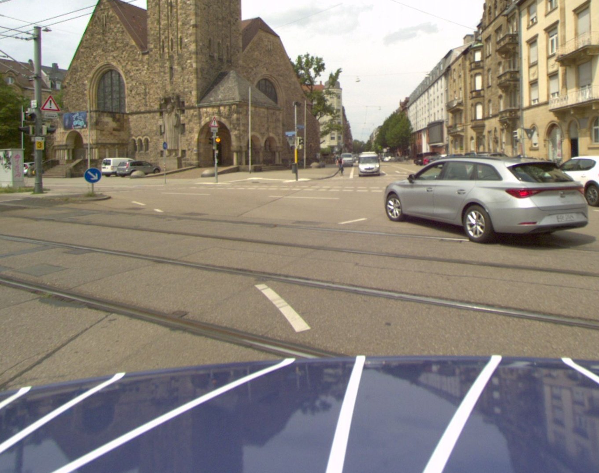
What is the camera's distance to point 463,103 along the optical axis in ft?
168

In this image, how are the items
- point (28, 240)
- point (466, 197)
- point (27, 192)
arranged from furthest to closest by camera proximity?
1. point (27, 192)
2. point (28, 240)
3. point (466, 197)

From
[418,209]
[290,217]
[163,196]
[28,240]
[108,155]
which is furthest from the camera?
[108,155]

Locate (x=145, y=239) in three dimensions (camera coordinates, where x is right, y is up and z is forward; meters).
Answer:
(-3.04, 0.01, 8.89)

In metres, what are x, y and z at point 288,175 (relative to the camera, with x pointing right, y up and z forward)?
(-0.87, 5.17, 34.02)

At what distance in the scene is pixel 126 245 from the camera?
27.2 ft

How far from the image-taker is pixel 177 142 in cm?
4279

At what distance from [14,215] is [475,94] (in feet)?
150

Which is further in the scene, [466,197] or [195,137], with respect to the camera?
[195,137]

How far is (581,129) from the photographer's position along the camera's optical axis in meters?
24.1

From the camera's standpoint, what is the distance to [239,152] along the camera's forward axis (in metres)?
39.0

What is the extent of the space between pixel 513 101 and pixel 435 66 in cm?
4108

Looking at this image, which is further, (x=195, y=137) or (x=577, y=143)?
(x=195, y=137)

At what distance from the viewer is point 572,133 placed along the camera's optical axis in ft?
84.9

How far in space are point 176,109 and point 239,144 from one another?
29.7 feet

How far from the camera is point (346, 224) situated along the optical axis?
961 centimetres

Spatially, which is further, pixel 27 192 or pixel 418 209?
pixel 27 192

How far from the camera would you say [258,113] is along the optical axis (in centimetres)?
4015

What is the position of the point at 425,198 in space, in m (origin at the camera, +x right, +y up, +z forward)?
(2.50, 0.73, 7.66)

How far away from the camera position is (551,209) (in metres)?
5.13

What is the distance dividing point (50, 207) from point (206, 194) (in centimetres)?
602

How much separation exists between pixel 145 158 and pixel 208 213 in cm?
3736

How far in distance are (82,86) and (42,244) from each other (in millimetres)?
49359
